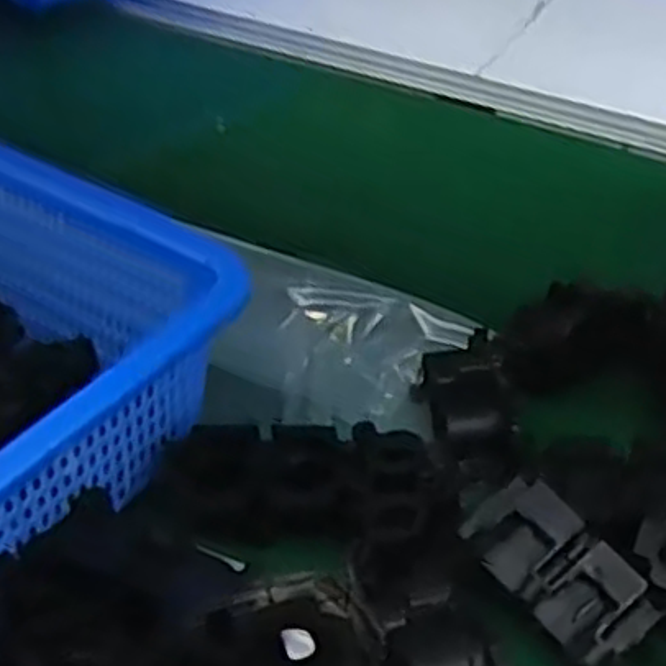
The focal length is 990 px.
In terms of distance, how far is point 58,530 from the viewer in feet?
1.601

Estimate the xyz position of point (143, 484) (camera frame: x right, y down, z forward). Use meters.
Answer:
(-0.100, 0.083, 0.549)

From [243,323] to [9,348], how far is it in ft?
0.440

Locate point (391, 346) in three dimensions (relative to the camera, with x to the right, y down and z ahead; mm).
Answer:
(39, 10, 644)

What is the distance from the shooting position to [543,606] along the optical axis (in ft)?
1.485

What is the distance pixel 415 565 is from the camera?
1.591ft

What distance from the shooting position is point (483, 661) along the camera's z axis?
1.289 feet

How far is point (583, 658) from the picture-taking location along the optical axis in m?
0.435

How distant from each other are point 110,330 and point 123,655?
8.42 inches

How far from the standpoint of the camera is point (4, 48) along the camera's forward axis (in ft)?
3.771

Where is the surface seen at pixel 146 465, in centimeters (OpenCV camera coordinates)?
(-9.5, 7.1, 53.7)

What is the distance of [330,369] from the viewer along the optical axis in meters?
0.641

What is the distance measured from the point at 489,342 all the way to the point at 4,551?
11.21 inches

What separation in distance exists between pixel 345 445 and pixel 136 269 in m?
0.146

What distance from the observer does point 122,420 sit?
1.625ft

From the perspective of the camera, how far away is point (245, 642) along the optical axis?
1.307 feet
